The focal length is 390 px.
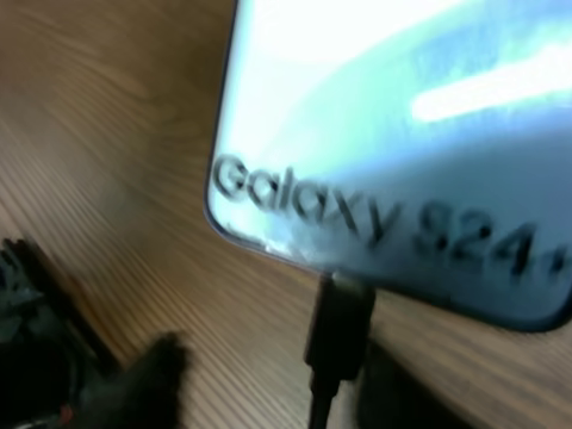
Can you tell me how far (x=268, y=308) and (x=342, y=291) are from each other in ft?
0.68

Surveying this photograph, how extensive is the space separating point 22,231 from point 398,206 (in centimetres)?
44.3

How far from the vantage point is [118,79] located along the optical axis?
1.212ft

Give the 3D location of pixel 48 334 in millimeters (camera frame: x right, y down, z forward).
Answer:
(-199, 100, 316)

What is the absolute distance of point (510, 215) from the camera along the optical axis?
0.217 ft

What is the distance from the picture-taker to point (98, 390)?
0.984 feet

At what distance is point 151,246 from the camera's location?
0.33 m

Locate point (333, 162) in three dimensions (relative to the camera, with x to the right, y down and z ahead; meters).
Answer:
(0.009, -0.010, 0.076)

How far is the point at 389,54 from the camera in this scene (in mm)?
70

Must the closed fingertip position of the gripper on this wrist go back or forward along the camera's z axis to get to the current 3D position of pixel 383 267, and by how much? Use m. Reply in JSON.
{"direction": "back", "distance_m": 0.020}

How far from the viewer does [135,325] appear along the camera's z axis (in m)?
0.33

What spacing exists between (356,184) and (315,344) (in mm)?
40

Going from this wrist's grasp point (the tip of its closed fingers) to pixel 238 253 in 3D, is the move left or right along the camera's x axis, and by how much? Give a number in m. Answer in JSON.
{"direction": "left", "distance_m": 0.033}

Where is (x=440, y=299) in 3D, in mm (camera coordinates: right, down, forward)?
(28, 16, 72)

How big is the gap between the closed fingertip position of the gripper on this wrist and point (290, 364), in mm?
188

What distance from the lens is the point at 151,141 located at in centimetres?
34.3

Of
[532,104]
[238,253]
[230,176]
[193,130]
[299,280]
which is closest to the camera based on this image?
[532,104]

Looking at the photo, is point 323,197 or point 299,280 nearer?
point 323,197

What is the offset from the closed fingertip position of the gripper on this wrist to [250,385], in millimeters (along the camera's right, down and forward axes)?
(-23, 89, 183)

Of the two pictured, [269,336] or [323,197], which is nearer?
[323,197]

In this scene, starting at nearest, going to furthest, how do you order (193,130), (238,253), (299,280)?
(299,280), (238,253), (193,130)

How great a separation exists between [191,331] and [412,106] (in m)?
0.28

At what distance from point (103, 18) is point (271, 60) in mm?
402

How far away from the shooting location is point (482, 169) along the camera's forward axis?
67 mm

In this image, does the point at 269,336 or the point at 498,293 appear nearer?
the point at 498,293

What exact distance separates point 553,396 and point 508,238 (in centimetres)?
20.3

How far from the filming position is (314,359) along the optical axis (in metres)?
0.09
